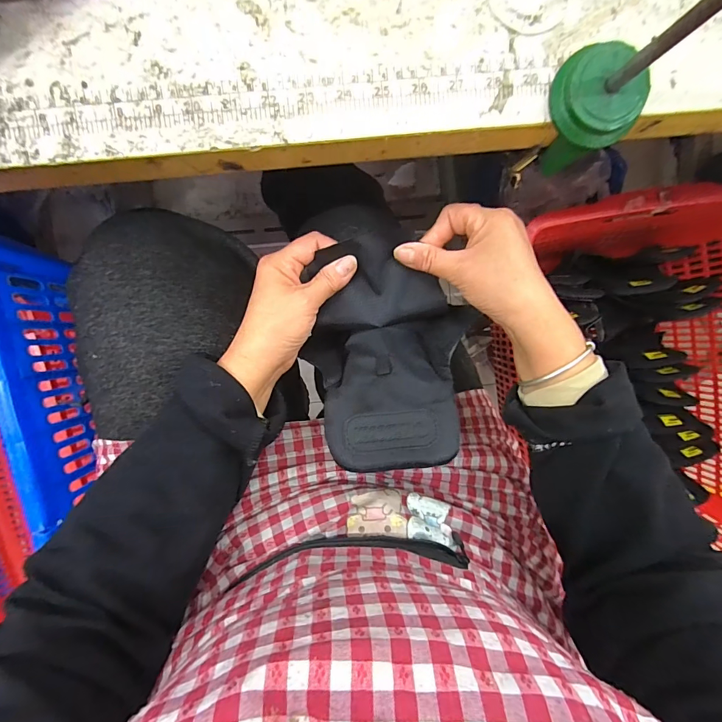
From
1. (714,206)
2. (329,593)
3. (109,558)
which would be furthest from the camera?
(714,206)

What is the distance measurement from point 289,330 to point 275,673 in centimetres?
21.3

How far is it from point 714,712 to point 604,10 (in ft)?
1.340

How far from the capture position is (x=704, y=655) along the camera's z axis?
0.674 ft

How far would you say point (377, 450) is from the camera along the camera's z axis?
28.9cm

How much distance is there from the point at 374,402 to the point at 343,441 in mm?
39

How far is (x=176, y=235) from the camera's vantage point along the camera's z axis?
0.352m

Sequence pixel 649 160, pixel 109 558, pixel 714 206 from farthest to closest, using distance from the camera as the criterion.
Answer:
pixel 649 160
pixel 714 206
pixel 109 558

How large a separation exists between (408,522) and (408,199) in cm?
89.5

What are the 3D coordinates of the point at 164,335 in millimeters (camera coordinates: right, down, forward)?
(-173, -22, 331)

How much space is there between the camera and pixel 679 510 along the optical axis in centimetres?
26.5

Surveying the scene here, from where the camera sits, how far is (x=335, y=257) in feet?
1.068

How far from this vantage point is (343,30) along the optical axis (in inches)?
9.80

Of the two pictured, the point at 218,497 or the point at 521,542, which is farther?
the point at 521,542

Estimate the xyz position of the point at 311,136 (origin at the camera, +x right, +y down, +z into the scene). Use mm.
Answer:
(-34, -152, 255)

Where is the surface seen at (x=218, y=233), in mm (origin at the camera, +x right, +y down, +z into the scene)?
(-147, -132, 390)

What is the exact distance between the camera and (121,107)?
0.249 metres

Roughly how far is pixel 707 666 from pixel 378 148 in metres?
0.364

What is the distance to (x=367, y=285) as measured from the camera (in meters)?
0.337

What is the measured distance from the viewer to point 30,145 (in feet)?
0.816

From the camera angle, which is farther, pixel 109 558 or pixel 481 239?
pixel 481 239

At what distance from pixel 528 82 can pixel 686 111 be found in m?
0.118

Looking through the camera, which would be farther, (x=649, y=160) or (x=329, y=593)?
(x=649, y=160)
